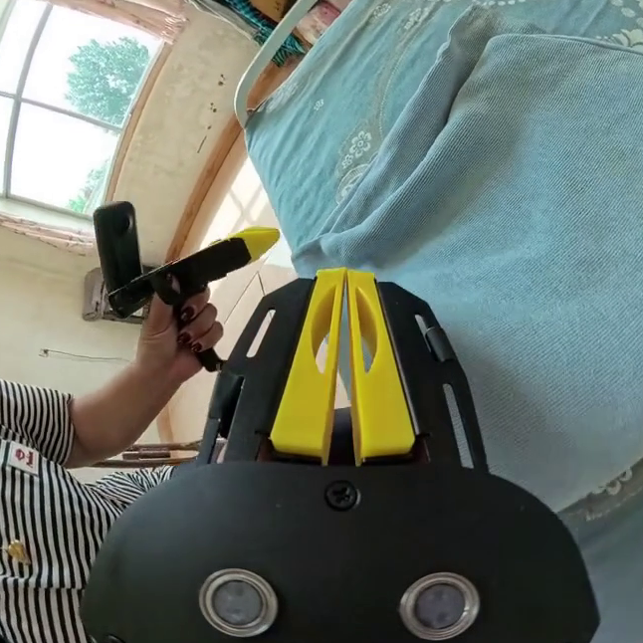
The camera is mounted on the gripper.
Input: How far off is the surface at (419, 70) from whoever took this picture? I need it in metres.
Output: 0.264 m
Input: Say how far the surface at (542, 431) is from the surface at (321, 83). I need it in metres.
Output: 0.626 m
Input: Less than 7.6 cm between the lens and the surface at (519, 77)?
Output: no
